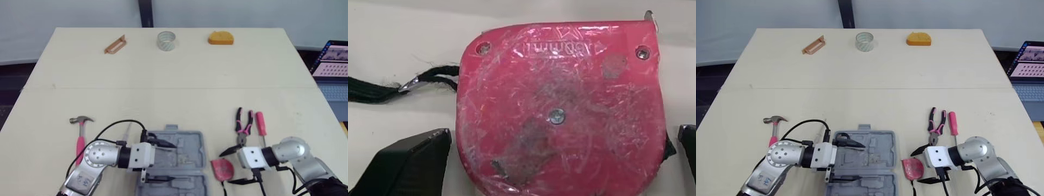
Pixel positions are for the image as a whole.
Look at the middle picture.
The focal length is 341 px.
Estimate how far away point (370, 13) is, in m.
0.118
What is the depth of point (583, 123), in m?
0.085
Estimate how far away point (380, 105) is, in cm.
10.9
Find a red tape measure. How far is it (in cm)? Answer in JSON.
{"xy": [562, 130], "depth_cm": 8.5}
